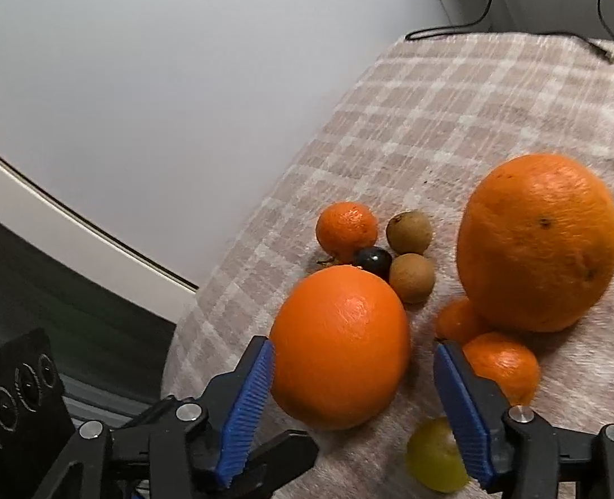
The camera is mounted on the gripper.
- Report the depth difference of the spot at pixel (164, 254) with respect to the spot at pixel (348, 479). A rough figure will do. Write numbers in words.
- Seventeen centimetres.
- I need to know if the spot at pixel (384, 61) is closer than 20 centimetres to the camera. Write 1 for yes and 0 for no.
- 0
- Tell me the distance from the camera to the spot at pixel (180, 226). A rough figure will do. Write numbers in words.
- Thirty-one centimetres.
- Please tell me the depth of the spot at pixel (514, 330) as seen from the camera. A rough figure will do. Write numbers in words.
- Eleven centimetres.
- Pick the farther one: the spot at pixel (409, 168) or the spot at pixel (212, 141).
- The spot at pixel (212, 141).
